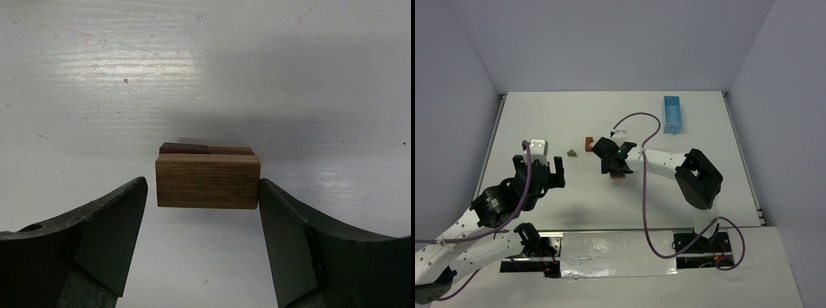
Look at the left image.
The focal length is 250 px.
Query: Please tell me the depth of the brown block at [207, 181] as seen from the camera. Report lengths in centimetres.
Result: 14.4 cm, roughly.
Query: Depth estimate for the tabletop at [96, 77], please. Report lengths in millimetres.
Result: I'd say 172 mm.
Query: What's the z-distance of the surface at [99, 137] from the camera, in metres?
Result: That's 0.184 m.
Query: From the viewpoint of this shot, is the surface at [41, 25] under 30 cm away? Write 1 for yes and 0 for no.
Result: 1
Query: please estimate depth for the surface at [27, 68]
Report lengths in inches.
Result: About 6.7 in.
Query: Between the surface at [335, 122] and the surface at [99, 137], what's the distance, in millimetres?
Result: I'd say 170 mm.
